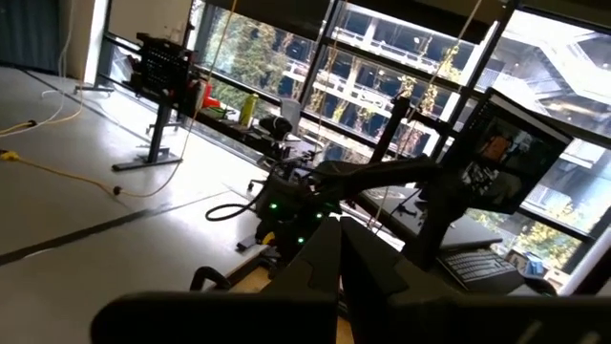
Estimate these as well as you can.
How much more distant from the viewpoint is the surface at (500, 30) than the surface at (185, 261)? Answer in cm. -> It's 91 cm deeper.
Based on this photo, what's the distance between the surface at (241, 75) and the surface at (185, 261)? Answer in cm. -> Best guess: 254 cm.
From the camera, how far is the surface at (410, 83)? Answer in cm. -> It's roughly 325 cm from the lens.
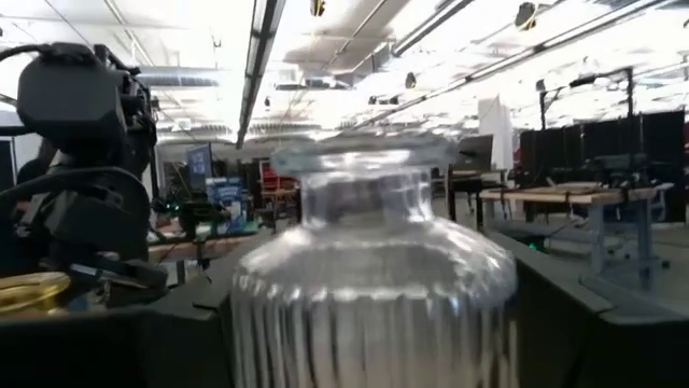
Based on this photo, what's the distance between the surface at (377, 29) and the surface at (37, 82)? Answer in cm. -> Best guess: 433 cm.
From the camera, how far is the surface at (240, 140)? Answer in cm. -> It's roughly 504 cm from the lens.
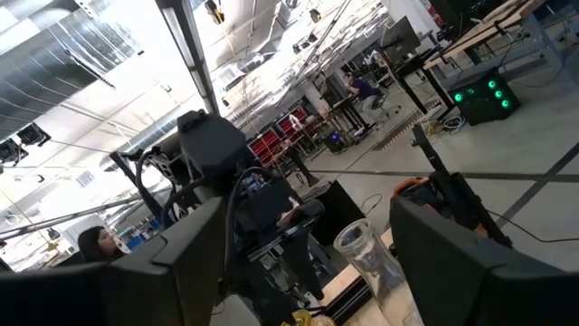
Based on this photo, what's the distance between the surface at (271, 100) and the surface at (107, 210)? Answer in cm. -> Best guess: 310 cm.
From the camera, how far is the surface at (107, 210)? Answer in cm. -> It's roughly 437 cm from the lens.
